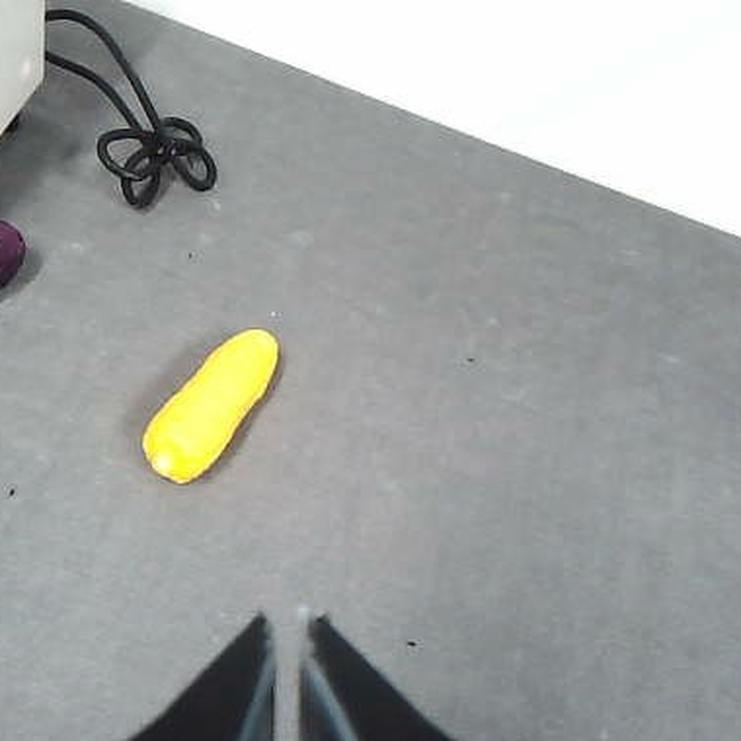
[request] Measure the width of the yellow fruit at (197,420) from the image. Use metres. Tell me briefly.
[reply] To grasp the yellow fruit at (197,420), the gripper must open about 0.040m.
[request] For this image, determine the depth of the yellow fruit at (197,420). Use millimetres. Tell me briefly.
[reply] The yellow fruit at (197,420) has a depth from the camera of 513mm.
